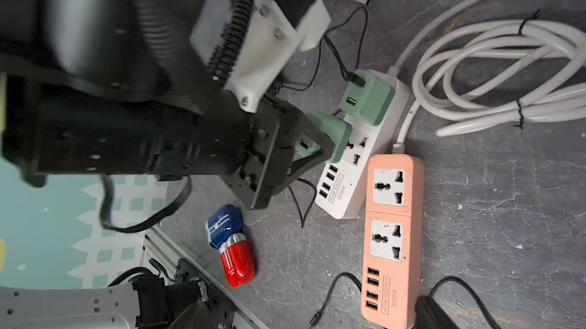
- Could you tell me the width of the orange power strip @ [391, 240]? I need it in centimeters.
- approximately 5.4 cm
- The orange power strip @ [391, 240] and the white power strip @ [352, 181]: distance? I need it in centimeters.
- approximately 7.1 cm
